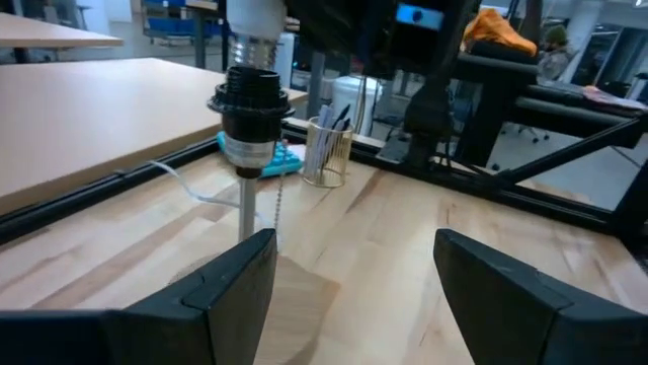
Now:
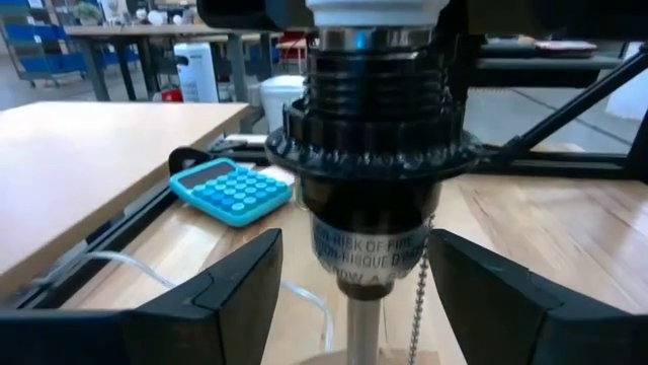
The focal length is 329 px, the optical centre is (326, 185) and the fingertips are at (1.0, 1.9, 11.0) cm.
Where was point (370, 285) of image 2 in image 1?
[249, 167]
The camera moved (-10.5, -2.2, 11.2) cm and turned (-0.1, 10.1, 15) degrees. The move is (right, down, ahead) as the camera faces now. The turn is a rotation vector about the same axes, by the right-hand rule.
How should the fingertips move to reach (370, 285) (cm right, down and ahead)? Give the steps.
In image 1: (249, 167)
Lens distortion: small
Without the rotation = (249, 167) rotated by (0.1, -10.1, -15) degrees = (183, 195)
Disparity in x = 183 − 370 = -187 px
Pixels from centre = 183 − 326 = -143 px
Depth = (focal length × move right − pixels from centre × move ahead) / disparity = (329 × (-10.5) − (-143) × 11.2) / (-187) = (-3454.5 − (-1601.6)) / (-187) = -1852.9 / (-187) = 9.9 cm
Right of the camera = (x − centre x) × depth / focal length = (370 − 326) × 9.9 / 329 = 1.3 cm
Down from the camera = (y − centre y) × depth / focal length = (285 − 185) × 9.9 / 329 = 3.0 cm
From the fingertips = (right, down, depth) − fingertips = (1.3, 3.0, 9.9) − (1.0, 1.9, 11.0) = (0.3, 1.1, -1.1) cm
Is that point where the fingertips would close? yes
